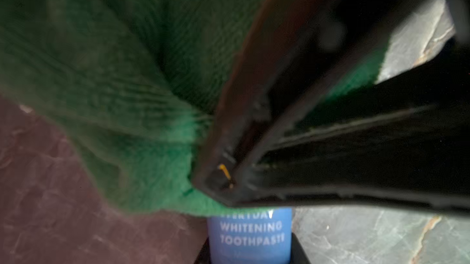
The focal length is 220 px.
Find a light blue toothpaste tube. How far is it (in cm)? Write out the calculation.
Position in the image: (251, 238)
Opposite edges: (211, 262), (289, 262)
Size in the image = 289 - 211 = 78 px
Physical size: about 2.6 cm
Depth = focal length * physical size / size in the image = 220 * 2.6 / 78 = 7.3 cm
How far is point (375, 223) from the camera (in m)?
0.101
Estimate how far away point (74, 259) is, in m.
0.095
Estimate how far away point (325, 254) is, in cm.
10.1
